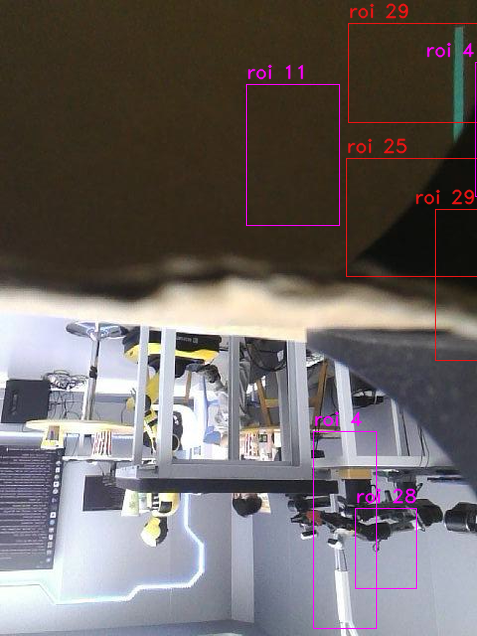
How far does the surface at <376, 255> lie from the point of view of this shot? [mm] 84
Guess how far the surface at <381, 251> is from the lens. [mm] 82
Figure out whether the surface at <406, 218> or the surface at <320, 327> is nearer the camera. surface at <406, 218>
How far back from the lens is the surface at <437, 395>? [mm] 67
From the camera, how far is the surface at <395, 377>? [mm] 79
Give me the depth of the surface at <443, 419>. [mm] 66
